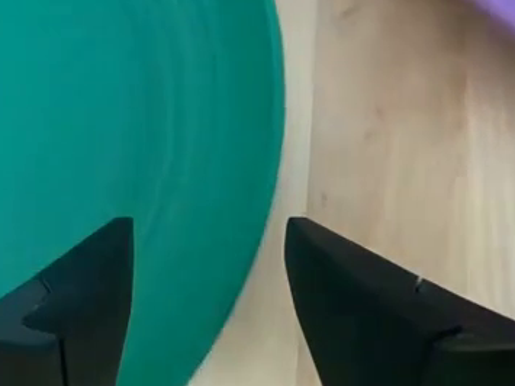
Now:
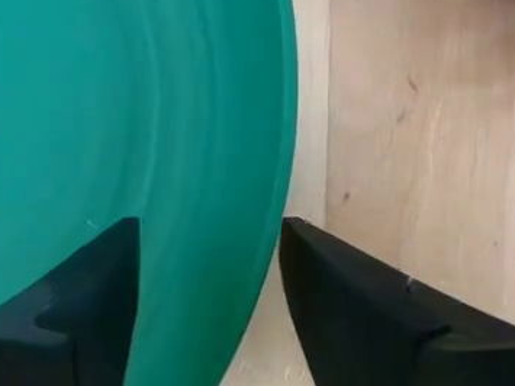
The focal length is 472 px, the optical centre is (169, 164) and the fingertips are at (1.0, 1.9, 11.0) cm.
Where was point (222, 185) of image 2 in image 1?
[223, 185]
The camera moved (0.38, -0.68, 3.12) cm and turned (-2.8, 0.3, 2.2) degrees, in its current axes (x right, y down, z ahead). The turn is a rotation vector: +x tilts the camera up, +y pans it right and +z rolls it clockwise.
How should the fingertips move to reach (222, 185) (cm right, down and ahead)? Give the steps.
Same point in image 1: (223, 185)
Lens distortion: small
Without the rotation = (223, 185) rotated by (2.8, -0.3, -2.2) degrees = (221, 160)
Disparity in y = 160 - 185 = -25 px
Pixels from centre = 160 - 164 = -4 px
Depth = (focal length * move down - pixels from centre * move ahead) / disparity = (472 * (-0.68) - (-4) * 3.12) / (-25) = (-320.96 - (-12.48)) / (-25) = -308.48 / (-25) = 12.3 cm
Right of the camera = (x - centre x) * depth / focal length = (222 - 169) * 12.3 / 472 = 1.4 cm
Down from the camera = (y - centre y) * depth / focal length = (185 - 164) * 12.3 / 472 = 0.5 cm
From the fingertips = (right, down, depth) - fingertips = (1.4, 0.5, 12.3) - (1.0, 1.9, 11.0) = (0.4, -1.4, 1.3) cm
If I closed now, would that point be between the fingertips? no
